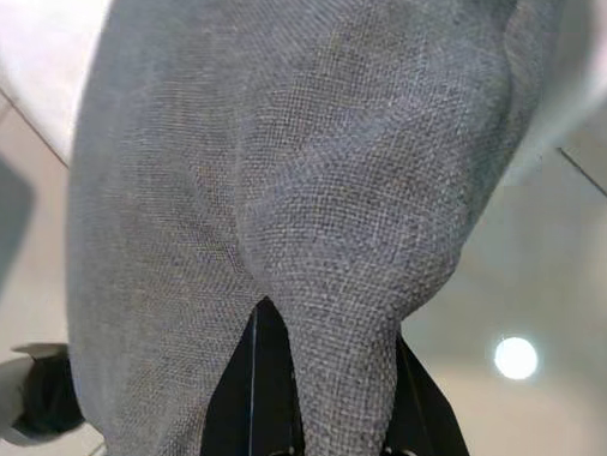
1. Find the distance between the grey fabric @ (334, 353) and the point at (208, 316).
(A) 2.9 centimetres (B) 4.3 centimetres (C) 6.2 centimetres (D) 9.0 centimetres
C
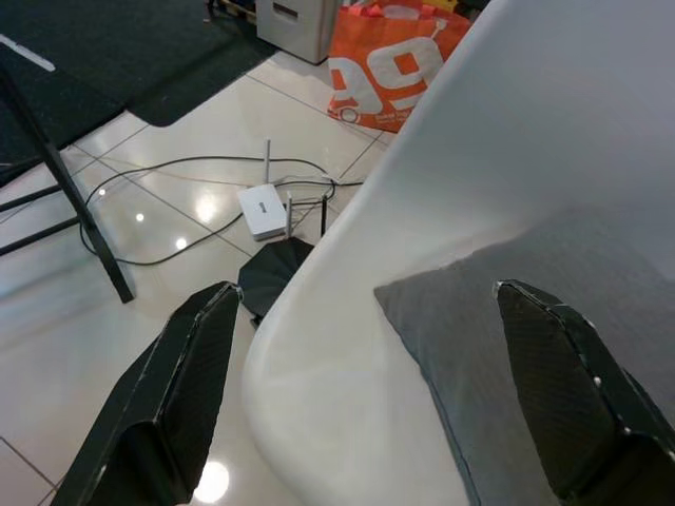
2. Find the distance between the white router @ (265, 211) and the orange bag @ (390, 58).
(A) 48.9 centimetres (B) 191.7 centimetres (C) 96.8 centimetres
A
